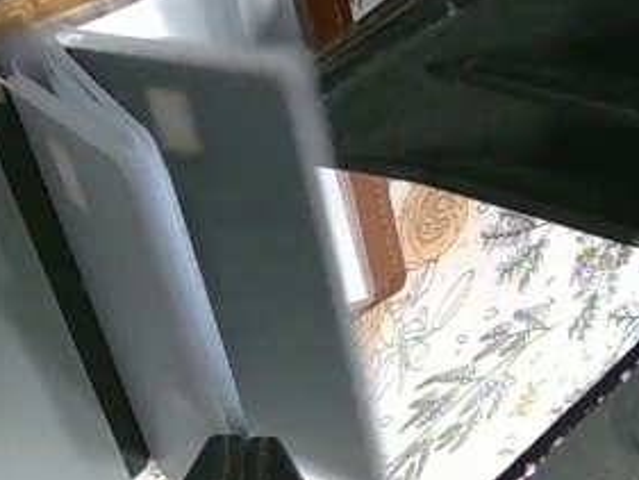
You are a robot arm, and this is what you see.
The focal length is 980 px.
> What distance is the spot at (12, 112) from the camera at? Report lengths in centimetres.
The spot at (12, 112) sits about 16.7 cm away.
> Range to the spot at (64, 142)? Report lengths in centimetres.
15.2 cm.
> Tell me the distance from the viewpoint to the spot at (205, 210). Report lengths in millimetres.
It's about 139 mm away.
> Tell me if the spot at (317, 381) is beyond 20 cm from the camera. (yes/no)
no
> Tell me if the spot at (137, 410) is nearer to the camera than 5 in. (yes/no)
no
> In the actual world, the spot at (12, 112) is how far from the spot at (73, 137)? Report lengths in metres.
Roughly 0.025 m in a straight line.
